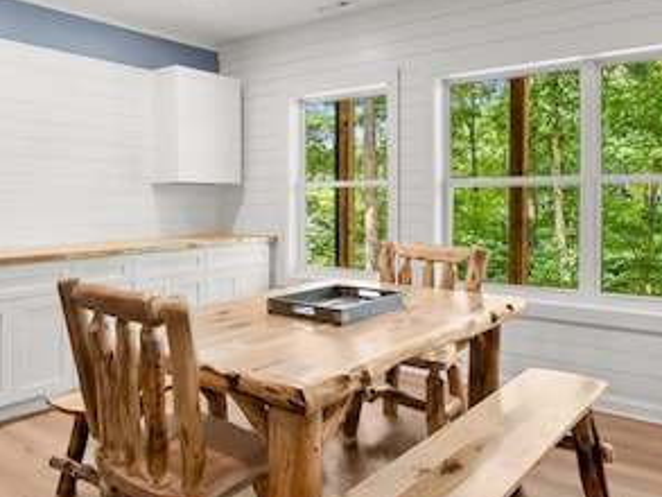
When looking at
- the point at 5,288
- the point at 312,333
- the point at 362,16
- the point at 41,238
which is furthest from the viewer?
the point at 362,16

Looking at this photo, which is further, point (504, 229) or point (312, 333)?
point (504, 229)

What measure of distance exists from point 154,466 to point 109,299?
1.57ft

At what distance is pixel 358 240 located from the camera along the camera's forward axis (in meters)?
5.09

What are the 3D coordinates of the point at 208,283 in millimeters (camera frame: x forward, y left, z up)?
(4473, 909, -243)

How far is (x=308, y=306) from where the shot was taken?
240cm

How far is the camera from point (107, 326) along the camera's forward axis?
1.73 metres

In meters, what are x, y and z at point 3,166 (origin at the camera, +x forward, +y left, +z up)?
(3.50, 2.01, 0.50)

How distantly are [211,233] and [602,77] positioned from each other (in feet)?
9.97

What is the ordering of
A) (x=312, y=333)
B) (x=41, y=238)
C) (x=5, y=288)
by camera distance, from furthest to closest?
(x=41, y=238)
(x=5, y=288)
(x=312, y=333)

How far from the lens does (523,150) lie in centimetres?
428

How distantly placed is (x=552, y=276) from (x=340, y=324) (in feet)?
7.73

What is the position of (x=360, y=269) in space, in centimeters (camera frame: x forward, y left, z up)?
(506, -18, -15)

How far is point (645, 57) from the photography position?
3808mm

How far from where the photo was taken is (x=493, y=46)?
159 inches

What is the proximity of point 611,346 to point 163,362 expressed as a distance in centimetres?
298

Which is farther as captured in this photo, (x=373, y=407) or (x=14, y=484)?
(x=373, y=407)

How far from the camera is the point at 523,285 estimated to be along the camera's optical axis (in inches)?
172

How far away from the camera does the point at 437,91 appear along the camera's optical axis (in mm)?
4273

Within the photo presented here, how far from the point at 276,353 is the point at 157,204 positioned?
3.11 metres

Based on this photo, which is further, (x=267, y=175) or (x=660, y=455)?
(x=267, y=175)

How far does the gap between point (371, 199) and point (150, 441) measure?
3.50m

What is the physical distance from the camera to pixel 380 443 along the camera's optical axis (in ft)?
10.7
